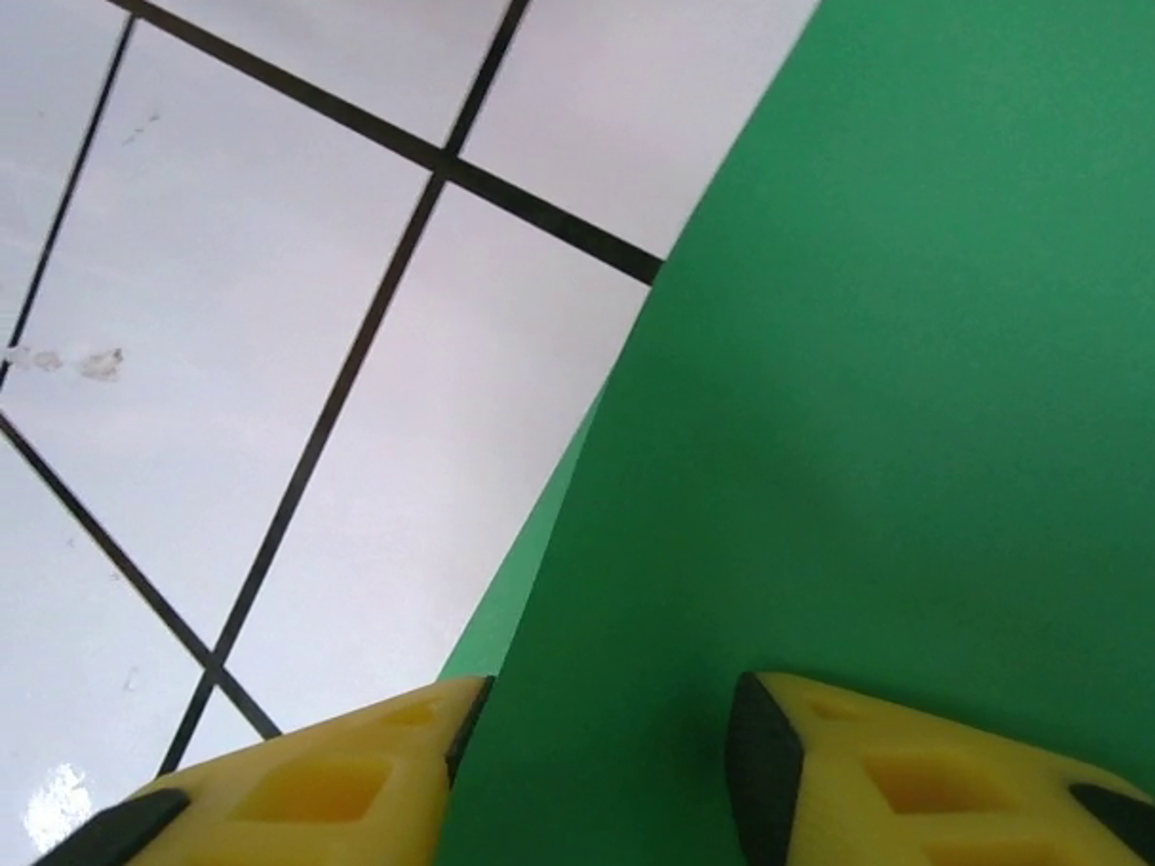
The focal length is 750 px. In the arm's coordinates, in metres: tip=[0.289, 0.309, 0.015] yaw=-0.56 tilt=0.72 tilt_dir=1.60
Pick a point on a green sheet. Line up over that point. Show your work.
Green sheet: at (899, 461)
Spot straight below the gripper: (624, 713)
Gap right in the picture ≈ 0.033 m
Gap up in the picture ≈ 0.030 m
Picture right, in the arm's axes = (cos(yaw), sin(yaw)) = (cos(-0.56), sin(-0.56)) = (0.847, -0.531)
Picture up, in the arm's axes = (-sin(yaw), cos(yaw)) = (0.531, 0.847)
Move = gap right × picture right + gap up × picture up = 0.033 × (0.847, -0.531) + 0.030 × (0.531, 0.847) = (0.044, 0.008) m
Target = tip + move = (0.289, 0.309) + (0.044, 0.008) = (0.333, 0.317) m
Length of the move = √(0.044² + 0.008²) = 0.045 m
Lined up before moving (within 0.02 m)? 0.045 ≥ 0.02, so no
